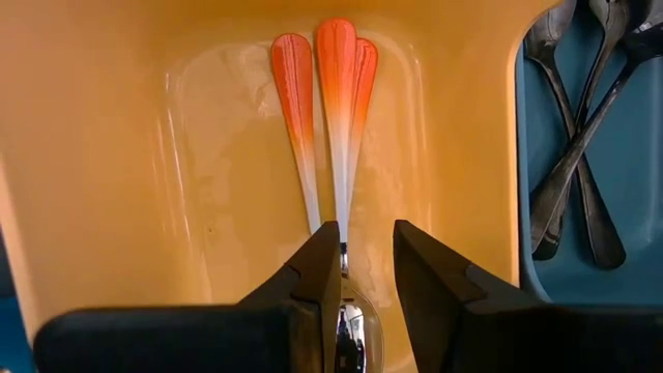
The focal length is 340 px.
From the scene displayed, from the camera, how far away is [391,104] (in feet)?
0.51

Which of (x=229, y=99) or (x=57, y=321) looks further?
(x=229, y=99)

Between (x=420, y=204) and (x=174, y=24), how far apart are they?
0.13m

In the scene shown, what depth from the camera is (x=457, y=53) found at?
13.0 cm

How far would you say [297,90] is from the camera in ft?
0.47

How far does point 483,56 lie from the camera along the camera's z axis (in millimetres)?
117

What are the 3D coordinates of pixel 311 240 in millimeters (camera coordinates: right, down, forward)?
(-5, 15, 89)

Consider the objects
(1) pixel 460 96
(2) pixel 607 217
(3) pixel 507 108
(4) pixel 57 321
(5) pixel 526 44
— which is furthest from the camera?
(2) pixel 607 217

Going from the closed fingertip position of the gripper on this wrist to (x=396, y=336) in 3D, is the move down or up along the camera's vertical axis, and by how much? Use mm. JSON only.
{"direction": "down", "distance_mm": 54}

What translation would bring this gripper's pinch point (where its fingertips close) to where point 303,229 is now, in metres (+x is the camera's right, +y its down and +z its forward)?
(-0.023, 0.001, 0.044)

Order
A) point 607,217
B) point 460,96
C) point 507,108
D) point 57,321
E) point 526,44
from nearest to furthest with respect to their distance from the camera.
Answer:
point 57,321 → point 507,108 → point 460,96 → point 526,44 → point 607,217

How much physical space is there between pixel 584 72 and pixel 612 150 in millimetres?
45

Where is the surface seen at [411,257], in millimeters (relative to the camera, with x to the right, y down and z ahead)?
(20, 18, 84)

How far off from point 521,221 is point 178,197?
5.23 inches

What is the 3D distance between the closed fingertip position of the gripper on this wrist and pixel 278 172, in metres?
0.06

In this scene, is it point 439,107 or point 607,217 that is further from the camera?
point 607,217

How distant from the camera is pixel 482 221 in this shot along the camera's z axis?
0.424ft

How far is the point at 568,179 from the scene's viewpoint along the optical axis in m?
0.17

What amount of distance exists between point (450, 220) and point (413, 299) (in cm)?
7.3

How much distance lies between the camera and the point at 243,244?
0.15 m

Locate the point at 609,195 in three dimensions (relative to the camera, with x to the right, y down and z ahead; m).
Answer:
(0.150, 0.005, 0.179)

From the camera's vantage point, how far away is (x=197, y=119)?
0.14 metres

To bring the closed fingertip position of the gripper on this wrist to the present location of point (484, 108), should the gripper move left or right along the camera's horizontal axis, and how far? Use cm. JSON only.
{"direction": "right", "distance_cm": 4.5}

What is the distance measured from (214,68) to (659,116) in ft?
0.75

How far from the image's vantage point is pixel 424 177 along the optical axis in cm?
15.7

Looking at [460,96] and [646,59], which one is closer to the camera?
[460,96]

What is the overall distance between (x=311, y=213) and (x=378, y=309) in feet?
0.19
